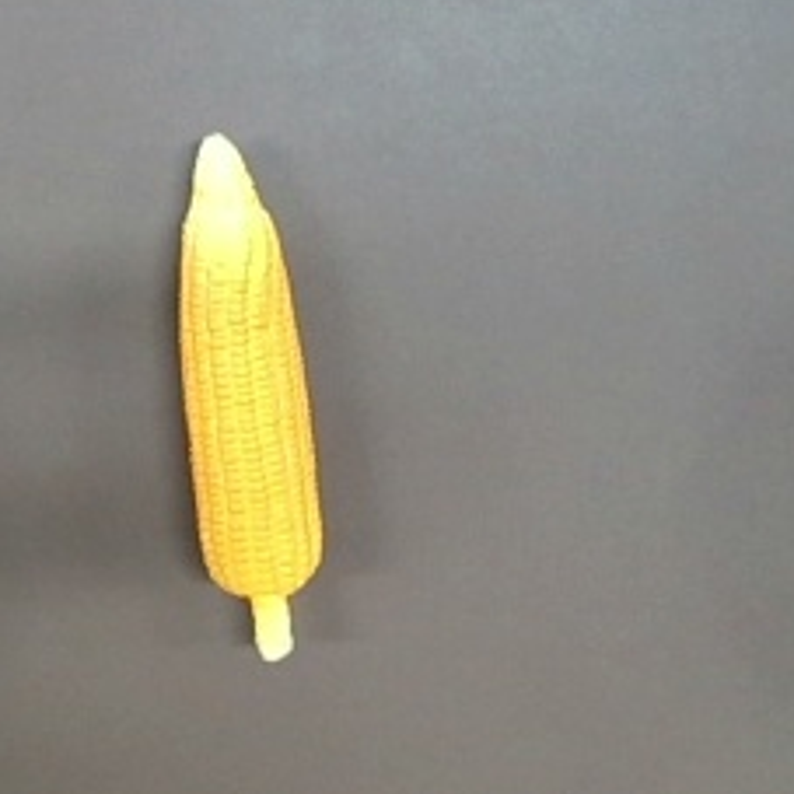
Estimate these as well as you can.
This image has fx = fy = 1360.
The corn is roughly 4.6 cm across.
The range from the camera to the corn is 51.7 cm.
